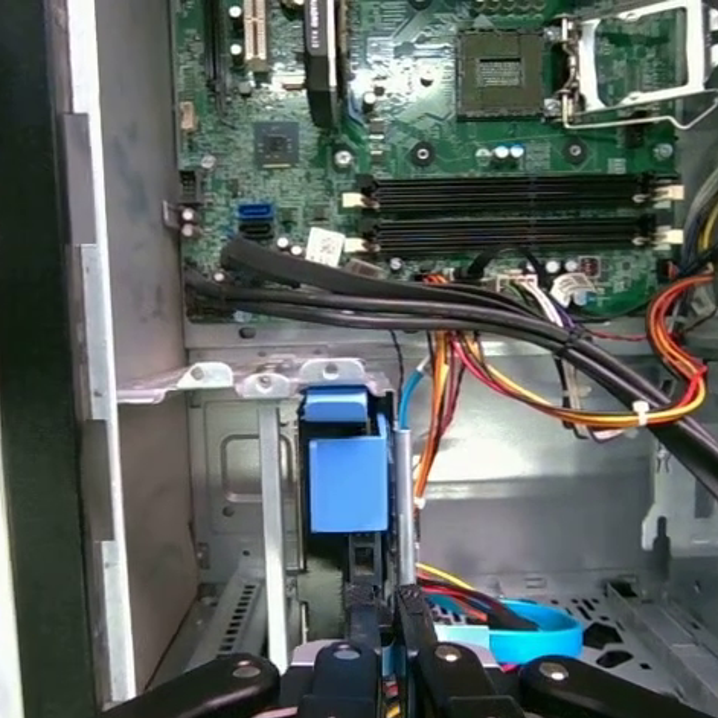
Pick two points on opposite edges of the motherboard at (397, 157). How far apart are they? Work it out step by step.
Real size ≈ 24.3 cm
Endpoints: (179, 157), (674, 157)
Apparent size = 674 - 179 = 495 px
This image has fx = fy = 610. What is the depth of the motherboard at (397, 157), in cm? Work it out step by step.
Depth = focal length · real size / apparent size = 610 · 24.3 / 495 = 29.9 cm
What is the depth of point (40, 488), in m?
0.148
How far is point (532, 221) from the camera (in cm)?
29.2
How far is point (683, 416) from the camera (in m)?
0.224
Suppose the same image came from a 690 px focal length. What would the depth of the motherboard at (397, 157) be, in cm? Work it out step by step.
Depth = focal length · real size / apparent size = 690 · 24.3 / 495 = 33.9 cm
